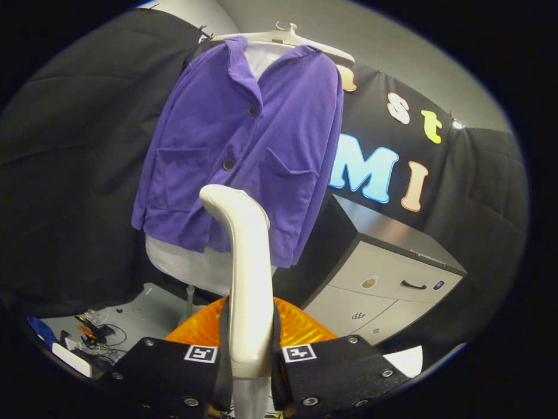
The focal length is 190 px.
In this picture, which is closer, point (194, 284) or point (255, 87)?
point (255, 87)

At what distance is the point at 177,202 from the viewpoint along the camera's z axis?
0.34 meters

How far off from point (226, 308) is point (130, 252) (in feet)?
3.51

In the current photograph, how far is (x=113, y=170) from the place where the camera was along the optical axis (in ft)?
1.99

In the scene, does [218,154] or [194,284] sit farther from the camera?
[194,284]

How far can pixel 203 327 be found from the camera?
80mm

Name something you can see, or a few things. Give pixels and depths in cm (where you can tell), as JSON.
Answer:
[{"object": "cream-white garment steamer", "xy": [246, 273], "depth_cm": 11.6}, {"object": "thin stand pole", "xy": [189, 297]}, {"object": "white hanger", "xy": [290, 38]}, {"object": "grey drawer cabinet", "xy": [383, 279], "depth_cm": 37.8}, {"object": "purple button-up jacket", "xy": [243, 151], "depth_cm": 31.0}]

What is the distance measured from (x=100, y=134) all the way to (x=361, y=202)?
4.126 feet

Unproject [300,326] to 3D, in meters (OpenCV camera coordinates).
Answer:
(0.015, 0.075, 0.089)

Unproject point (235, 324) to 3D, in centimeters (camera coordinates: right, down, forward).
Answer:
(-2.2, 7.6, 8.9)

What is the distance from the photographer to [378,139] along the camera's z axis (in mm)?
818

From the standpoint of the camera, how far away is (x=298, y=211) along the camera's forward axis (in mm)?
372

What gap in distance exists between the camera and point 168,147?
0.32 m

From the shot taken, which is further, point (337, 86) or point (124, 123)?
point (124, 123)

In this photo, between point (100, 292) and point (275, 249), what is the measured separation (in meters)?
1.15

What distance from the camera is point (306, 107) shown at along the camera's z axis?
0.32 m

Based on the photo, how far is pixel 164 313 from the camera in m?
0.99

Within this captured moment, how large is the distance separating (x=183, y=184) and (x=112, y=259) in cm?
86.8
